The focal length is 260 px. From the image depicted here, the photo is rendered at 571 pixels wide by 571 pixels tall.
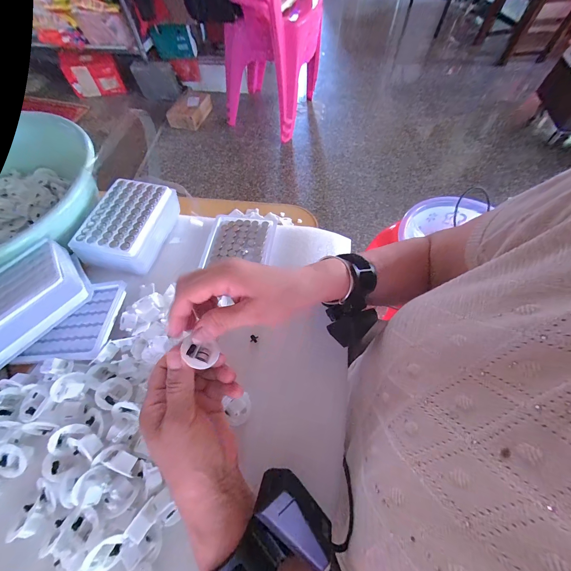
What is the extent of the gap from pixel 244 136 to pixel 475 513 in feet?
6.395

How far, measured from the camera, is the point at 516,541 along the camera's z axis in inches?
4.77

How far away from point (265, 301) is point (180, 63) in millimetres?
2431

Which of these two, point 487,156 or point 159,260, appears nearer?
point 159,260

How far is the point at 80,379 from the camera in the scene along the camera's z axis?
27.6 cm

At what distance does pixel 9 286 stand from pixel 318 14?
1886 millimetres

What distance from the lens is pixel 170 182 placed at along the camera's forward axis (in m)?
1.527

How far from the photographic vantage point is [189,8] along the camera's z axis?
1.487 meters

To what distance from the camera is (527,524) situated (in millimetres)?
121

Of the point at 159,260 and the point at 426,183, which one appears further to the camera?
the point at 426,183

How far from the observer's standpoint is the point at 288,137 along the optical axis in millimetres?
1655

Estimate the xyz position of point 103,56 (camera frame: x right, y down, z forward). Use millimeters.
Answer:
(-1195, -1504, 1720)

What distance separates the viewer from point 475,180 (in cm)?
153.5

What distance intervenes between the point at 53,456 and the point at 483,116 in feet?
9.404

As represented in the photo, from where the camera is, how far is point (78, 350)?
0.951ft

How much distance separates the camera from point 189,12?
1.508m

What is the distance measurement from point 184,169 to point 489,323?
173.2 centimetres

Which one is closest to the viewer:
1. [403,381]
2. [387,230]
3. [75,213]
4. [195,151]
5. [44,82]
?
[403,381]

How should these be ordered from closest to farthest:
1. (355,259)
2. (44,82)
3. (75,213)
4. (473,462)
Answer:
(473,462) < (355,259) < (75,213) < (44,82)

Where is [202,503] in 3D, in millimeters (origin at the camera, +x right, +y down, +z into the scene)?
(-61, 161, 193)

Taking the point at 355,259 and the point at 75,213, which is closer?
the point at 355,259

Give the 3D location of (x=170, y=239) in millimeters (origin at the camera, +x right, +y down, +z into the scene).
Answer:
(-169, -68, 387)

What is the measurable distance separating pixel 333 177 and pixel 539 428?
1546 millimetres
